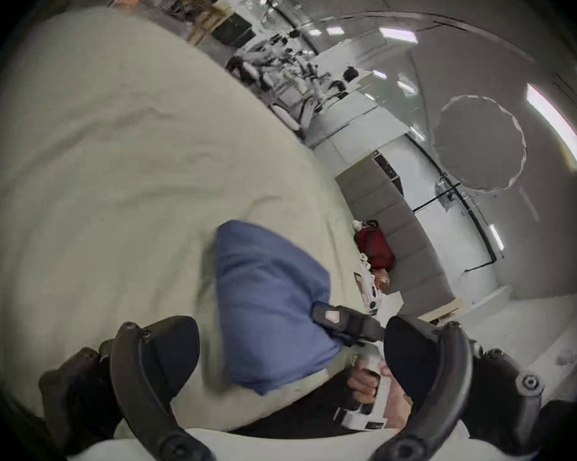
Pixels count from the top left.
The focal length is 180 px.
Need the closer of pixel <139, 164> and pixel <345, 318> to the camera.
Pixel <139, 164>.

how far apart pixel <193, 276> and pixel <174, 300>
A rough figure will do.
32 millimeters.

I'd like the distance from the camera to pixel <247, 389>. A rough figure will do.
130 millimeters.

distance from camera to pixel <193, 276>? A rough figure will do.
153 millimeters.

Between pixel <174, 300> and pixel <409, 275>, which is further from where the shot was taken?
Pixel <409, 275>.

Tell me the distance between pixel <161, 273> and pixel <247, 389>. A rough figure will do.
134 millimeters.

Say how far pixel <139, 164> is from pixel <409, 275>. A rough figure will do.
1067 millimeters.

